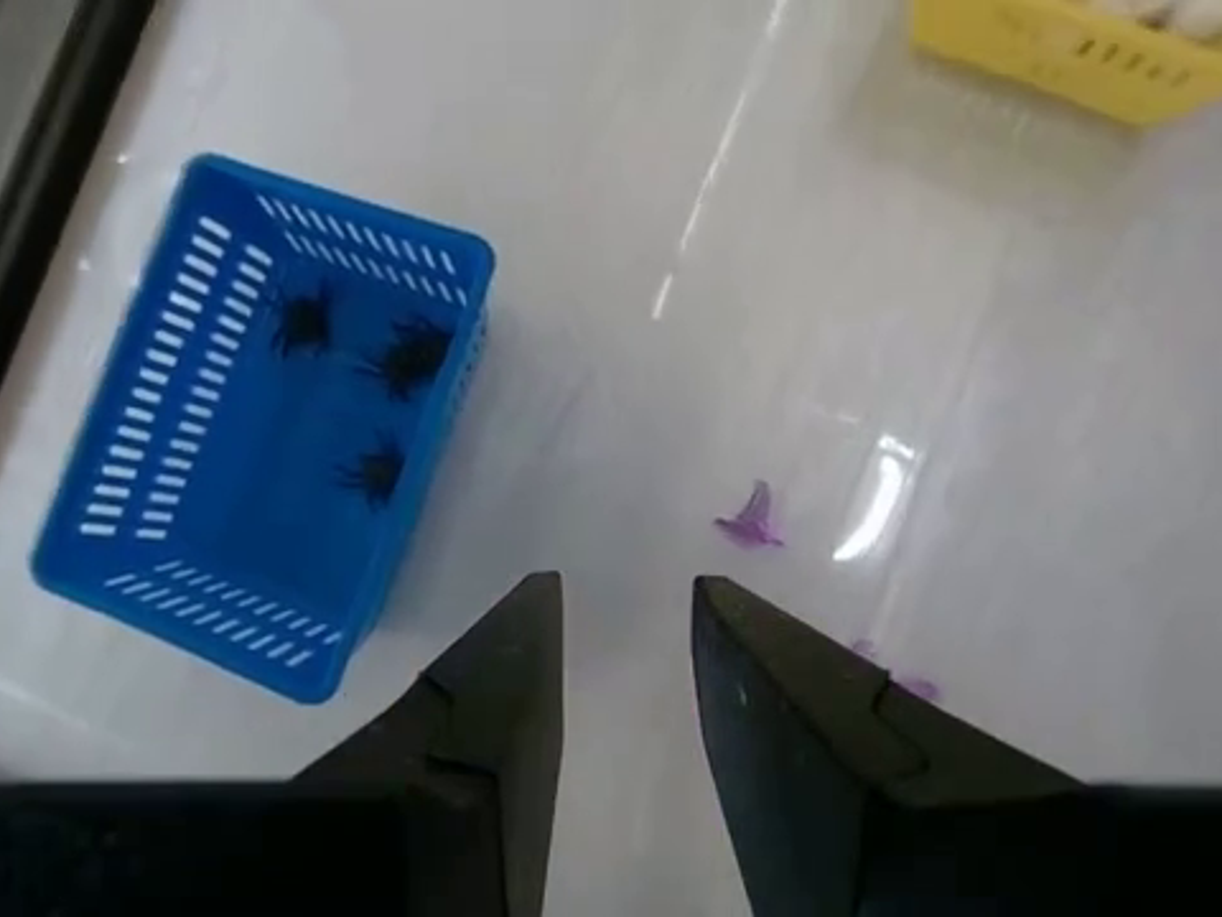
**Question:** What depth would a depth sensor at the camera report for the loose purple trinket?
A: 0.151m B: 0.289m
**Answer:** B: 0.289m

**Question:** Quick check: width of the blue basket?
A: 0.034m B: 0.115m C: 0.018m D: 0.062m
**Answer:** B: 0.115m

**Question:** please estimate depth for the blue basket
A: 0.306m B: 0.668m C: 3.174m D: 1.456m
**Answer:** A: 0.306m

